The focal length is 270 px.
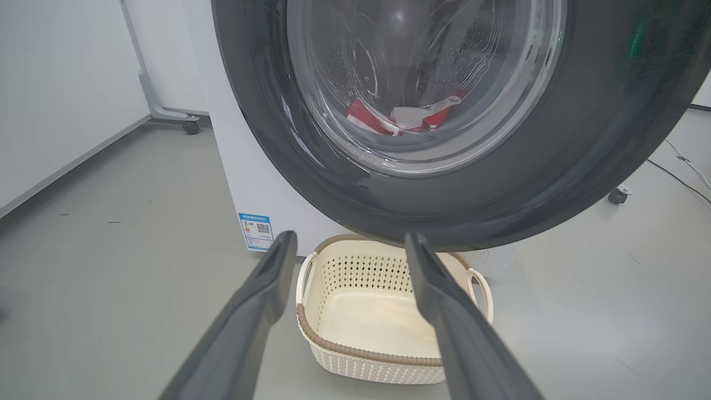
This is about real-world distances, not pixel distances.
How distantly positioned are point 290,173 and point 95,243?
2.053ft

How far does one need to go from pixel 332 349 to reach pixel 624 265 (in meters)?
0.875

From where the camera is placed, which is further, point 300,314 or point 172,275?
point 172,275

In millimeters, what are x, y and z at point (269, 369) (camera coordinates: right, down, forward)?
(-152, 269, 466)

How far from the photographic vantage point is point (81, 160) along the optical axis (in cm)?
85.0

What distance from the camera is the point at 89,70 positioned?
812 millimetres

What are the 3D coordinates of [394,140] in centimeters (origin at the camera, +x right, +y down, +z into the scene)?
(6.3, -12.4, 45.3)

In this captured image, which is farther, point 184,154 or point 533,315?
point 184,154

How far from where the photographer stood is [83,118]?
2.719 ft

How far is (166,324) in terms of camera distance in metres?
0.515

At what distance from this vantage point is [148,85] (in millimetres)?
1040

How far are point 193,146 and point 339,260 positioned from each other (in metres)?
0.907

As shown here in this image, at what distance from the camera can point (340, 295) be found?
583mm

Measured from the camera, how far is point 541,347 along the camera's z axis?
53.6 cm

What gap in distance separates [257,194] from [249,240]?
0.470 feet

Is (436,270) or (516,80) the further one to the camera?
(516,80)

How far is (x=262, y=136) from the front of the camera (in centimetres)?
41.1
